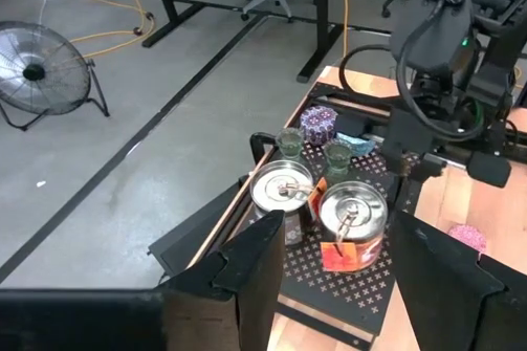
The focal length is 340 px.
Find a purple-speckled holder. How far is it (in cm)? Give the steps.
Position in the image: (319, 115)
Edge pixels: (319, 106), (319, 145)
Apparent size = 145 − 106 = 39 px
Actual size ≈ 6.7 cm
Distance from the camera = focal length × actual size / apparent size = 340 × 6.7 / 39 = 58.4 cm
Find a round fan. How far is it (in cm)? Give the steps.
Position in the image: (30, 63)
Edge pixels: (26, 110), (38, 24)
Apparent size = √((38 − 26)² + (110 − 24)²) = 87 px
Actual size ≈ 49.0 cm
Distance from the camera = focal length × actual size / apparent size = 340 × 49.0 / 87 = 191.5 cm
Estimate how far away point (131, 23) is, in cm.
290.7
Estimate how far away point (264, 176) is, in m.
0.415
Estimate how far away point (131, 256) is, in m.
1.498
